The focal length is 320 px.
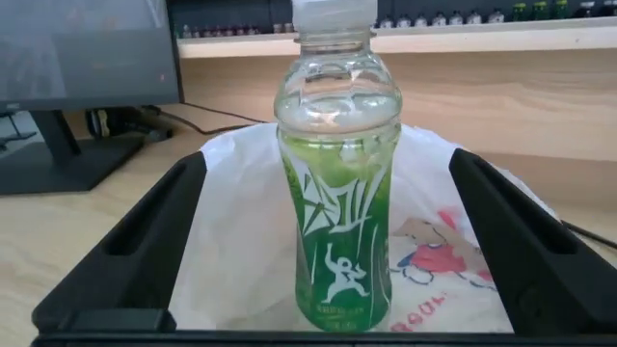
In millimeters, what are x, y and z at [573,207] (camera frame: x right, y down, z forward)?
(293, 37, 339)

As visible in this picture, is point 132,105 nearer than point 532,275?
No

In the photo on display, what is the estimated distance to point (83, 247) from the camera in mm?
345

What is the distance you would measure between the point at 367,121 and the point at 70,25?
1.585 feet

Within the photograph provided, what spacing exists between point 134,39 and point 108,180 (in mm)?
210

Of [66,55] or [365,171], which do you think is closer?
[365,171]

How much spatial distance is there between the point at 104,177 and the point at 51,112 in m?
0.14

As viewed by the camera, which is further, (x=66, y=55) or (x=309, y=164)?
(x=66, y=55)

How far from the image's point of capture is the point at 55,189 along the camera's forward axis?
444 millimetres

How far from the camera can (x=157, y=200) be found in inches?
3.73

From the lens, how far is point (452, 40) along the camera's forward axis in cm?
32.4

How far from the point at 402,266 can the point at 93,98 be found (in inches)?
18.26

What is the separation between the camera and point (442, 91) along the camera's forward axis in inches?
17.72

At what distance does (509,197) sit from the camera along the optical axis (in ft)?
0.30

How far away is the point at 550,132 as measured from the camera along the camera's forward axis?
0.43 m

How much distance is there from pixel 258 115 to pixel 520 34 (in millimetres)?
402

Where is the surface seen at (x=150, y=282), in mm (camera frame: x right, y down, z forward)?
(-38, 27, 78)

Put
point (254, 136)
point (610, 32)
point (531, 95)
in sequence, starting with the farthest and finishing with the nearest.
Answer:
point (531, 95), point (610, 32), point (254, 136)

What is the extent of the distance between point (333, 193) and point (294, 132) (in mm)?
35

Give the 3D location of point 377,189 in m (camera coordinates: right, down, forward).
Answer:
(0.037, 0.008, 0.161)

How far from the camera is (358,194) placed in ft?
0.52

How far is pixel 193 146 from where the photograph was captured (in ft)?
1.84

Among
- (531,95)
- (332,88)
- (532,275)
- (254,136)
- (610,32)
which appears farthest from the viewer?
(531,95)
